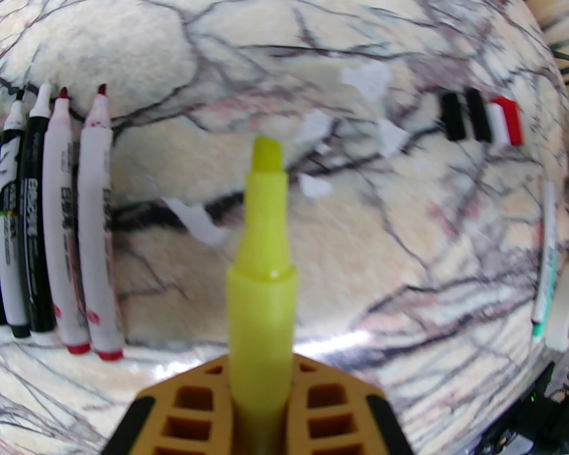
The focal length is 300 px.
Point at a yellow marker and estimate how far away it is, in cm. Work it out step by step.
Position in the image: (261, 278)
Opposite edges: (227, 295), (296, 295)
Size in the image = 296 − 227 = 69 px
Real size ≈ 1.3 cm
Distance from the camera = focal length × real size / size in the image = 300 × 1.3 / 69 = 5.7 cm
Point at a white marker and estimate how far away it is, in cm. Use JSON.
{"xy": [94, 182], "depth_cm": 11.0}
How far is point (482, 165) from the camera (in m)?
0.161
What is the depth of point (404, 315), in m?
0.148
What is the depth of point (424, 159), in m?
0.151
